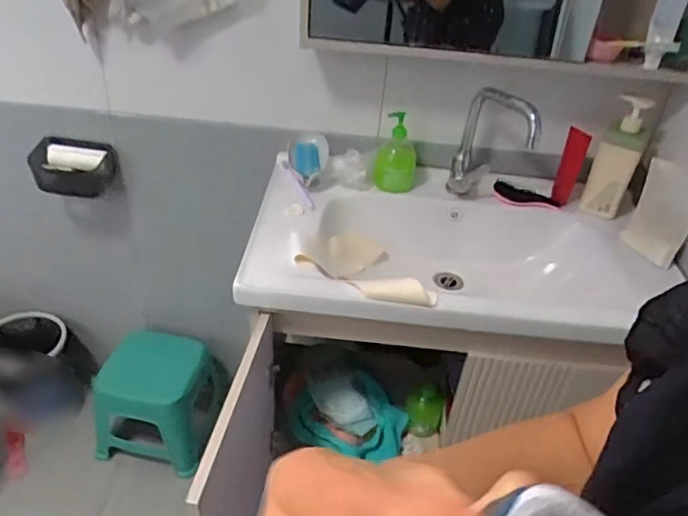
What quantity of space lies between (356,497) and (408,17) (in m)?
1.58

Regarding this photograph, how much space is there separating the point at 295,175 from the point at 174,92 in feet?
1.08

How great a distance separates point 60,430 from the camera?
4.914 feet

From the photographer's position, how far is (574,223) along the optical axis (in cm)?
111.3

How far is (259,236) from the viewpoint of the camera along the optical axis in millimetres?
981

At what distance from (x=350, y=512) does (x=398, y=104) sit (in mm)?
983

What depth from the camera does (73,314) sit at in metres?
1.50

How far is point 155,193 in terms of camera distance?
1.23 metres

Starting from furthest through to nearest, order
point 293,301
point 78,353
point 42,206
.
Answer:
point 78,353
point 42,206
point 293,301

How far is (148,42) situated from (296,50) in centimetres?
29.6

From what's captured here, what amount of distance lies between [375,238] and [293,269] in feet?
0.86

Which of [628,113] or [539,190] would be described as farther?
[539,190]

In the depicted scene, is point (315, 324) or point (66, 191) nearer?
point (315, 324)

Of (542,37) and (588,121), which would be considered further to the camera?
(542,37)

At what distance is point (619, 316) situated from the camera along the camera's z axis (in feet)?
2.84

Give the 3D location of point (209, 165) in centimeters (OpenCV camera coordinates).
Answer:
(-28.8, -19.8, 122.9)

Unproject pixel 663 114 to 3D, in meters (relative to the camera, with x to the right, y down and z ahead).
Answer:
(0.563, -0.252, 1.009)

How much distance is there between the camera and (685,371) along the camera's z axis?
0.806ft

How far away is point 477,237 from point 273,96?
489 millimetres

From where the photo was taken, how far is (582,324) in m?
0.87

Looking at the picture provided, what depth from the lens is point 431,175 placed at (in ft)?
4.02

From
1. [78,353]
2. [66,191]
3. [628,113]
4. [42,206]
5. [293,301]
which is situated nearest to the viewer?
[293,301]

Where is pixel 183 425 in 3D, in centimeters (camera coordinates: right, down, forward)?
(-39.3, 41.0, 140.3)
